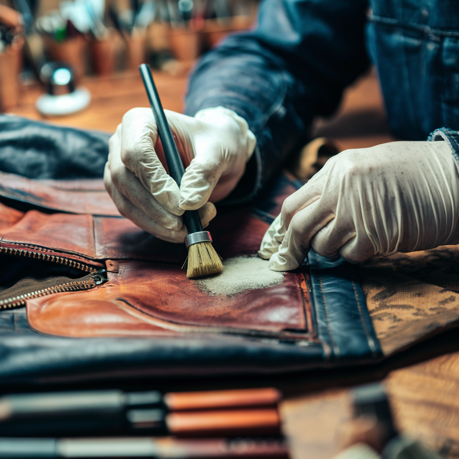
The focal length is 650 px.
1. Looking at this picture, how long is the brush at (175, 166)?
My estimate is 151 mm.
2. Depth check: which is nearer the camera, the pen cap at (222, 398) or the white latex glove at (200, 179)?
The pen cap is nearer the lens.
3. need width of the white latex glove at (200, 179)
About 92 mm.
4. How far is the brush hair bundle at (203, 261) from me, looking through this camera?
Approximately 432 mm.
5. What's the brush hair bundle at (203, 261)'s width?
Close to 24 mm.
